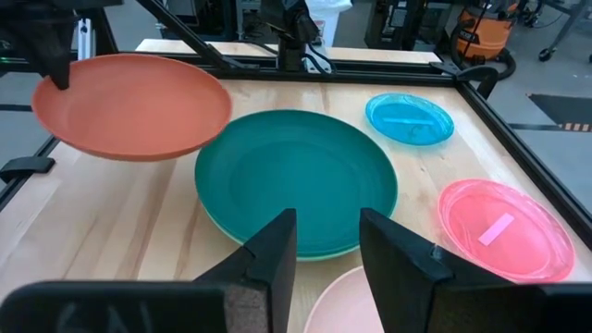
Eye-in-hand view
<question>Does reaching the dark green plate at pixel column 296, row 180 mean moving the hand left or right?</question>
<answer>Left, judging by the image.</answer>
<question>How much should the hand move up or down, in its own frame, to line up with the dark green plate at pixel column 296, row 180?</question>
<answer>You'd move 9.6cm down.</answer>
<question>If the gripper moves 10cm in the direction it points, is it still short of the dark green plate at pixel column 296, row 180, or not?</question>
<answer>yes</answer>
